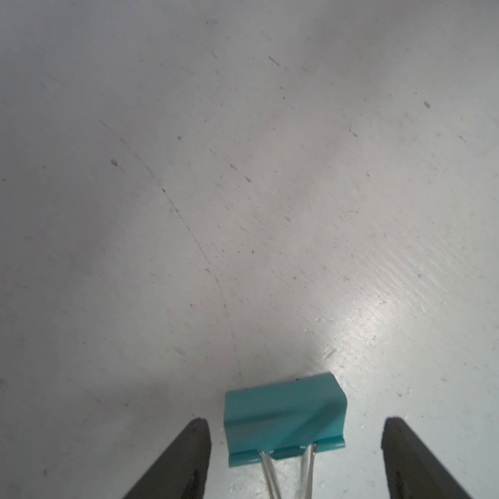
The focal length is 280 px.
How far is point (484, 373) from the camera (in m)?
0.143
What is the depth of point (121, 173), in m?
0.117
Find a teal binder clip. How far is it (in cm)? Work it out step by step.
Position in the image: (283, 414)
Edge pixels: (227, 447), (343, 432)
Span in the image = sqrt((343 - 227)**2 + (447 - 432)**2) = 117 px
True span ~ 4.5 cm
Depth = focal length * true span / span in the image = 280 * 4.5 / 117 = 10.8 cm
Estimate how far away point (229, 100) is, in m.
0.125
